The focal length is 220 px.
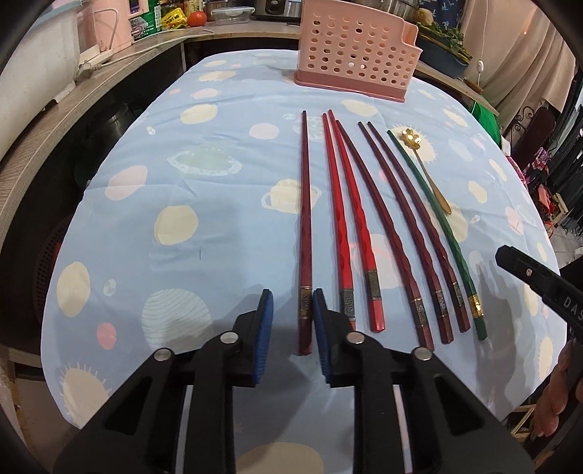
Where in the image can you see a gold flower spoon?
(422, 164)

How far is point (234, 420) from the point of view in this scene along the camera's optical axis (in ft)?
0.299

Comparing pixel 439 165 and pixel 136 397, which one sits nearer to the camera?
pixel 136 397

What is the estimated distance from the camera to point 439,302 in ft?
0.426

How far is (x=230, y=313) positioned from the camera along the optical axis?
0.123 m

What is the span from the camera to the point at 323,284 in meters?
0.136

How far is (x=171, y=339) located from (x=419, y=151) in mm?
296

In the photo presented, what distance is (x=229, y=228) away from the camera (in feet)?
0.491

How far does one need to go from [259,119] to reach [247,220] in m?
0.132

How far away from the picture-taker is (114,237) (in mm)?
136

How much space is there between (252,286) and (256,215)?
5.1 cm

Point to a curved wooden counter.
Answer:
(43, 120)

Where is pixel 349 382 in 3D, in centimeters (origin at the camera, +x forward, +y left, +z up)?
(6.5, -2.0, -5.1)

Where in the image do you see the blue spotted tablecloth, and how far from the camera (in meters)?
[204,233], 0.146 meters

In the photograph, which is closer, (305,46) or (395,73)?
(305,46)

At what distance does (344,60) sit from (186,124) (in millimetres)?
232

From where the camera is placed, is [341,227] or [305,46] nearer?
[341,227]

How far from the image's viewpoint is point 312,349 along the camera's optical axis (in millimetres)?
117

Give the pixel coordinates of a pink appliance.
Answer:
(106, 22)

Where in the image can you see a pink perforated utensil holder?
(353,47)

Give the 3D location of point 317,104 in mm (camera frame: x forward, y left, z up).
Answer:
(247, -33, 168)

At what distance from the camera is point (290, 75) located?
29.9cm
